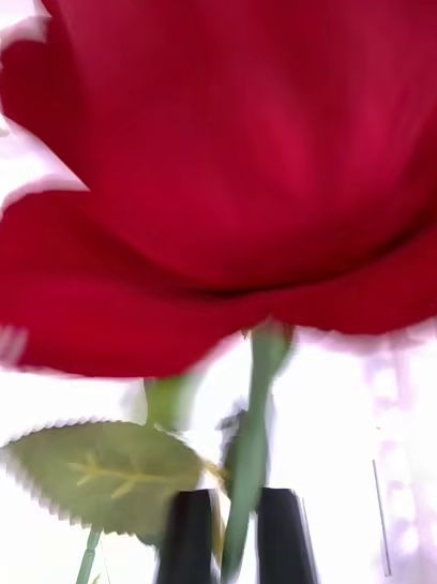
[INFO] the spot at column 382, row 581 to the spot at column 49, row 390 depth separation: 36 millimetres
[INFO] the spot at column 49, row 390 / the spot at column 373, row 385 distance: 178 millimetres
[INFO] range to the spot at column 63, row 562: 218 millimetres
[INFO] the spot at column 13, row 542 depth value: 213 millimetres
